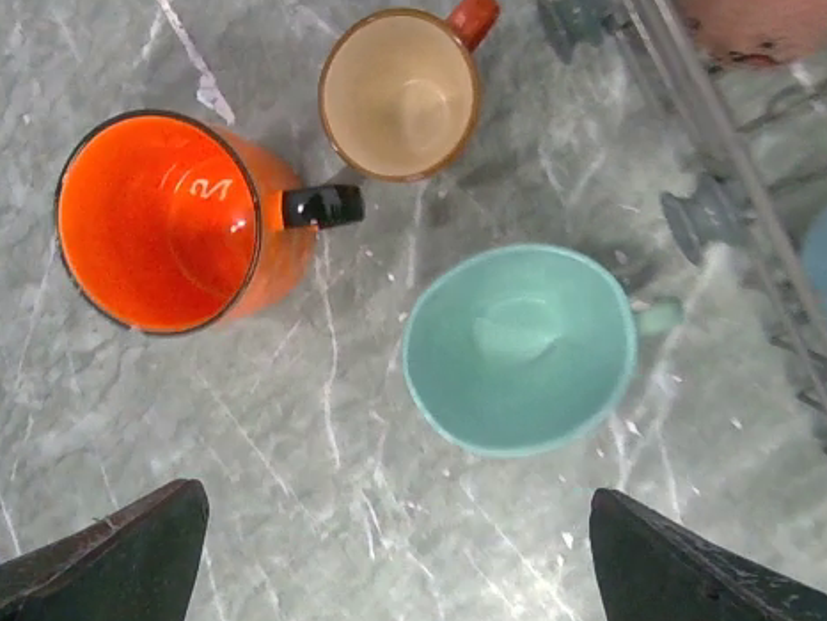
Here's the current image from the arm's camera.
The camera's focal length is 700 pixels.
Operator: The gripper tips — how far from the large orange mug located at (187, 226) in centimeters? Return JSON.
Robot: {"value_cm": 25.7}
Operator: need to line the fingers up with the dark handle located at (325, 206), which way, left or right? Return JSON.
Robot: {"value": "left"}
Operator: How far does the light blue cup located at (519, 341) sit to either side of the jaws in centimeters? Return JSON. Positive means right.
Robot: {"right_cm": 5.5}
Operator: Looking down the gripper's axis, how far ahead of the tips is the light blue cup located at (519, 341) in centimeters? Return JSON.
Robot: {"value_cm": 16.5}
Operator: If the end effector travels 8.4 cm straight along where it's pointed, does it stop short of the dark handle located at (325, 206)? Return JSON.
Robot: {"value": true}
